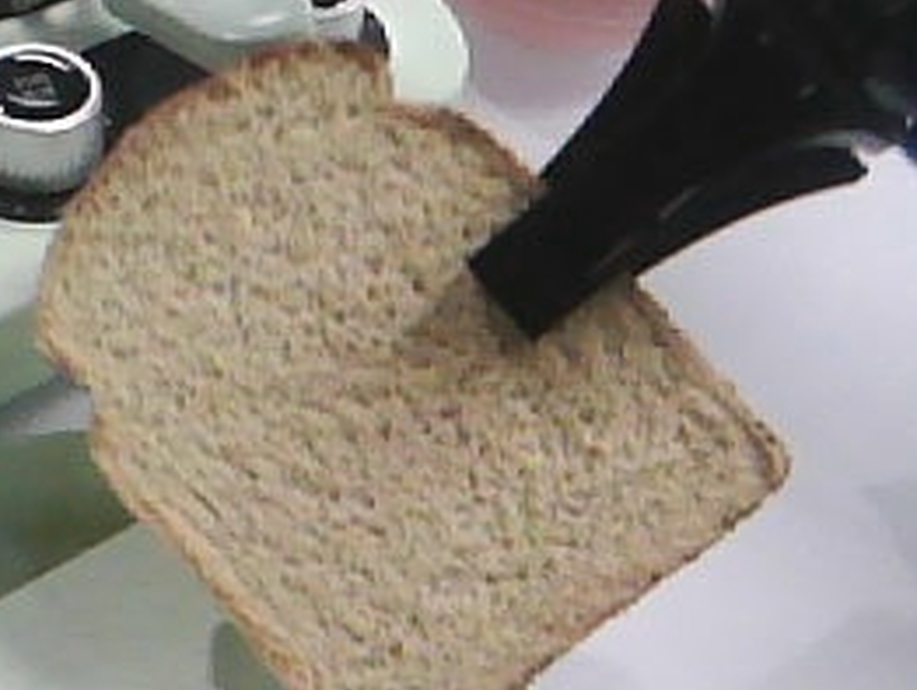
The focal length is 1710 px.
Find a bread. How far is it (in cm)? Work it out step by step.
Pixel: (418, 495)
Opposite edges: (164, 102), (578, 636)
Span in the image = √((578 - 164)² + (636 - 102)²) = 676 px
Actual span ≈ 13.4 cm
Depth = focal length · actual span / span in the image = 1710 · 13.4 / 676 = 33.9 cm
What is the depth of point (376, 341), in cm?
33.6
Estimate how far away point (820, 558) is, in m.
0.45
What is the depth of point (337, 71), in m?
0.34
